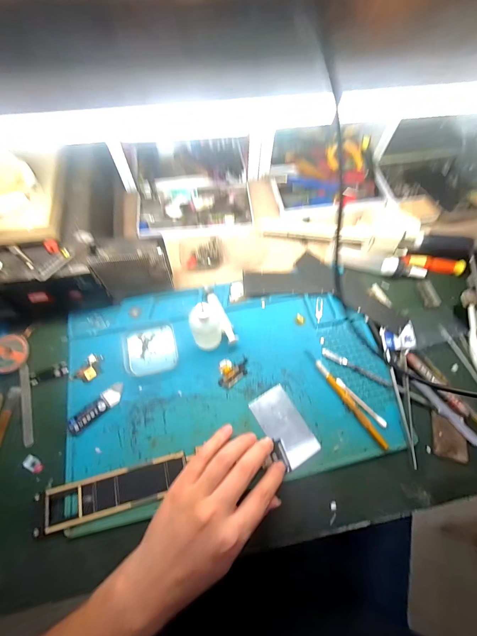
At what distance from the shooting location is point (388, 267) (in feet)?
1.28

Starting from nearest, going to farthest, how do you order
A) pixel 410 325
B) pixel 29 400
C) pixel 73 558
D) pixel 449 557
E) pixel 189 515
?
pixel 189 515, pixel 73 558, pixel 29 400, pixel 410 325, pixel 449 557

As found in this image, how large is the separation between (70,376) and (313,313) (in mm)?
311

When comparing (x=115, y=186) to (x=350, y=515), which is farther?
(x=115, y=186)

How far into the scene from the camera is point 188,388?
0.33 metres

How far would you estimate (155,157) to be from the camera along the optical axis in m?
0.46

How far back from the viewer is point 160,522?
0.25 metres

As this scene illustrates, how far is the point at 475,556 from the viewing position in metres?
0.86

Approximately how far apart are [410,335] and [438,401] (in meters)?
0.08

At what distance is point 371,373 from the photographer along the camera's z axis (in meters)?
0.34

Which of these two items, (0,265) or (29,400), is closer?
(0,265)

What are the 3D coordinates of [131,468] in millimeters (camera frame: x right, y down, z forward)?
(-112, 158, 291)

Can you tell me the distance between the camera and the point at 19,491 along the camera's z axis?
0.28 meters

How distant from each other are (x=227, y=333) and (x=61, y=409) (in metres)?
0.21

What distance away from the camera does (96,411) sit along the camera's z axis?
1.016 ft

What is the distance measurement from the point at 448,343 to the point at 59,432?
0.48 metres

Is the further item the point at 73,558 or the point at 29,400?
the point at 29,400

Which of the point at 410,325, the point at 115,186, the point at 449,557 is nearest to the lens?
the point at 410,325

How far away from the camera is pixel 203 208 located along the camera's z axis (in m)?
0.44

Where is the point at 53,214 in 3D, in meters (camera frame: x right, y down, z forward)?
(-0.202, -0.113, 0.302)

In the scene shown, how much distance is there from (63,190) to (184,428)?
1.010ft

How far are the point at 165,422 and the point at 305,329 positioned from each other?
20.5 centimetres

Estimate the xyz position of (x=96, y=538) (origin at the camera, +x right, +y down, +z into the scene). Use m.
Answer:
(-0.140, 0.218, 0.274)
